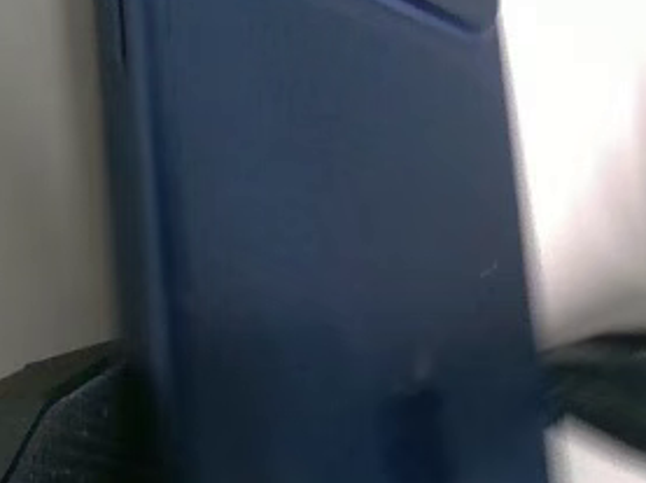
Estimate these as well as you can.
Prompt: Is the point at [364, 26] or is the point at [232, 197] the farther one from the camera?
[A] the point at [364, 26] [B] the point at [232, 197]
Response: A

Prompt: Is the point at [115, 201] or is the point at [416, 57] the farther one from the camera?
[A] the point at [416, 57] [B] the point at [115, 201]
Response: A

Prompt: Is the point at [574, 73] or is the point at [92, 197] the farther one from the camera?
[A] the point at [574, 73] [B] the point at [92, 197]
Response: A

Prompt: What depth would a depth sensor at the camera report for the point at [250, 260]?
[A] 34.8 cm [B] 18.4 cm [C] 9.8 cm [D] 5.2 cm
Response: C

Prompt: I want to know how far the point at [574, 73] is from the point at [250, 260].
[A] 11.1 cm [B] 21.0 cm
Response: A

